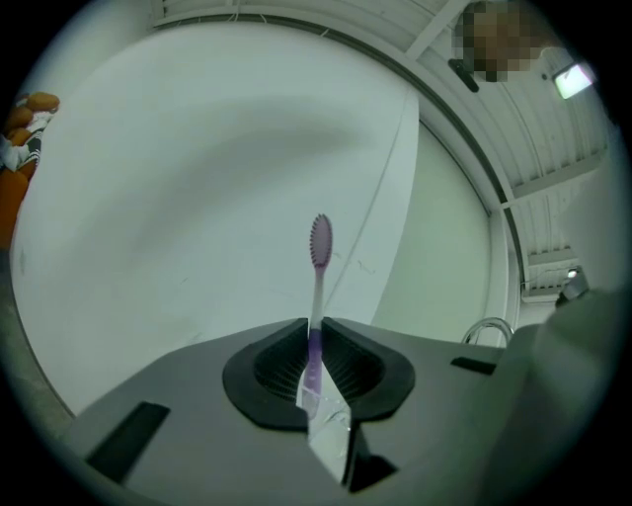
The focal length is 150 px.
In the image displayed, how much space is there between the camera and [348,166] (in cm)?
28.4

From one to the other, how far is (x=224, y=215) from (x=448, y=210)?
108.2cm

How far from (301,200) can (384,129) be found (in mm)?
389

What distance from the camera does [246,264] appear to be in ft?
0.655

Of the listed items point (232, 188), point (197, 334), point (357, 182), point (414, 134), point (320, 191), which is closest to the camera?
point (197, 334)

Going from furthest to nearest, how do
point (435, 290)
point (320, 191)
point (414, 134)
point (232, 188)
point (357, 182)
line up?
point (435, 290) → point (414, 134) → point (357, 182) → point (320, 191) → point (232, 188)

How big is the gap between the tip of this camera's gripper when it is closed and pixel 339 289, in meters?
0.127

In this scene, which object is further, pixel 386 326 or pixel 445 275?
pixel 445 275

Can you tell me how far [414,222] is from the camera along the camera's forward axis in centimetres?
56.0

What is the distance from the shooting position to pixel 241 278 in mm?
194

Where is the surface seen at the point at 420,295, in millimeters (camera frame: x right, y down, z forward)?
(440, 194, 516)

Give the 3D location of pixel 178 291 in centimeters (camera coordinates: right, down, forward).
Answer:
(-19.2, 6.2, 16.4)

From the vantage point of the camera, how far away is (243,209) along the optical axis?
0.212 m

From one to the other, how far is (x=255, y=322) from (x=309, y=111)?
0.462 meters

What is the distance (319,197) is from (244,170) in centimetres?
13.7

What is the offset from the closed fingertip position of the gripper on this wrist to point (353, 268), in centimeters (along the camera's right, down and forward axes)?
(6.0, -1.9, 13.4)

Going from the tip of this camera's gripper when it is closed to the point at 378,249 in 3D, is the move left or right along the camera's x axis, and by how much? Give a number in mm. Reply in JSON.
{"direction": "right", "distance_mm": 116}

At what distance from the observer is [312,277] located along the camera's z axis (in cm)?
22.3

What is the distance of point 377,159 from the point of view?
31.6 cm

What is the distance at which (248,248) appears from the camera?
0.204m

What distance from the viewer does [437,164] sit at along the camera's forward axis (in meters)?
0.762

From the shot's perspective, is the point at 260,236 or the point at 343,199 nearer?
the point at 260,236

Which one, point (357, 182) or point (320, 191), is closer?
point (320, 191)

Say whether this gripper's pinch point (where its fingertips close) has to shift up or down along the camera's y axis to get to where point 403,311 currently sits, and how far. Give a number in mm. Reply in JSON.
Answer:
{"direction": "down", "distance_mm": 185}

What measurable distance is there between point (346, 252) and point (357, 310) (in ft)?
0.332

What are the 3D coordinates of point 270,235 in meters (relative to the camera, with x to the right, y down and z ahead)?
(-0.064, -0.018, 0.217)

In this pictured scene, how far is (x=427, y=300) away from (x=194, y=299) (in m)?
0.767
